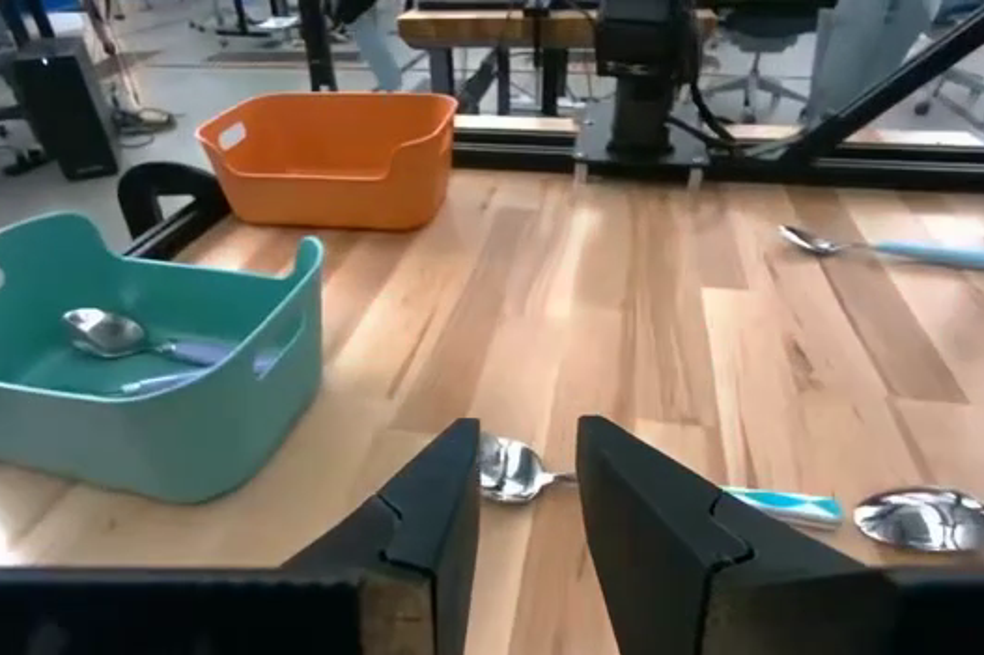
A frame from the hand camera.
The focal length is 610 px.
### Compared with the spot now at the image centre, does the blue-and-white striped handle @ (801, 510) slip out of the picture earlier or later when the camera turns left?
Earlier

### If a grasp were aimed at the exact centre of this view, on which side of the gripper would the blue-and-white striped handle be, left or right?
Right

